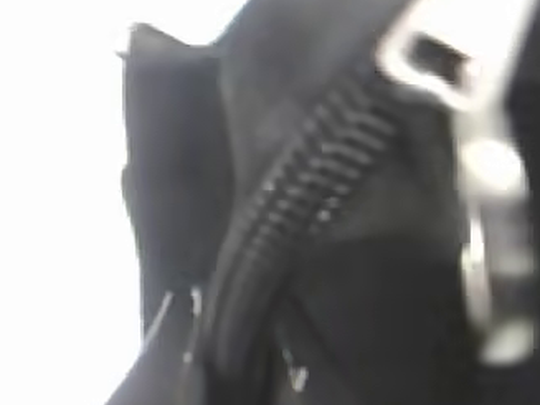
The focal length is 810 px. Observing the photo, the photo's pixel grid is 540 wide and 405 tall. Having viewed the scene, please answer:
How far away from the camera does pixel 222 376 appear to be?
0.308 feet

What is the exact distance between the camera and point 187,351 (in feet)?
0.317

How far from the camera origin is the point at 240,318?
93 mm

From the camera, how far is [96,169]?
319 millimetres

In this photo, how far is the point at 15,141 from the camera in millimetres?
329

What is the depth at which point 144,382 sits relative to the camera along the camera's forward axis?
0.092 metres

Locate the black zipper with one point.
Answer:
(309, 187)

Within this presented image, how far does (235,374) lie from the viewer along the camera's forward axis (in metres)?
0.094

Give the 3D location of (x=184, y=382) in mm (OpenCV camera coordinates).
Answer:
(-9, 20, 90)

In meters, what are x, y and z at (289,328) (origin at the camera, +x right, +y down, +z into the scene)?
(0.002, 0.015, 0.101)

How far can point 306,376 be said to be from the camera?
0.092 m
